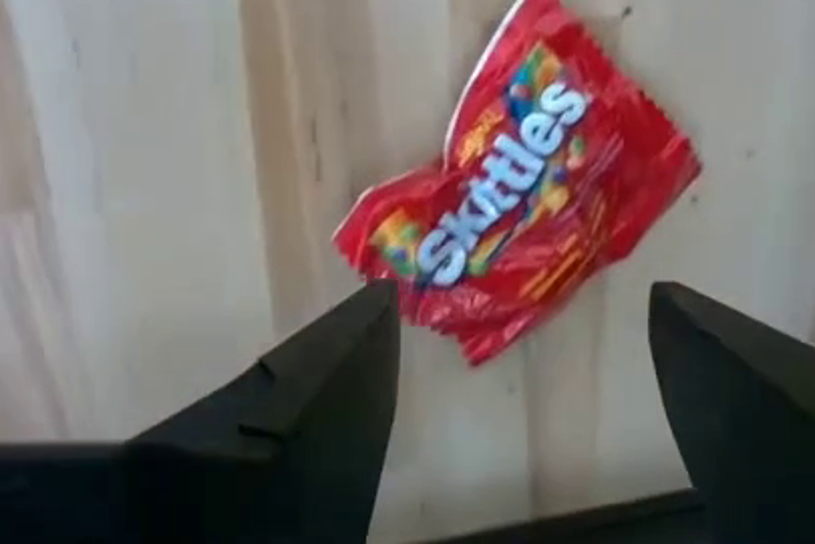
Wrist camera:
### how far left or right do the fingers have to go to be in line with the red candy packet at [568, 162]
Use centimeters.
From here, 1.4 centimeters to the right.

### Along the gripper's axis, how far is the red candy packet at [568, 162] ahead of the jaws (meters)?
Roughly 0.054 meters.

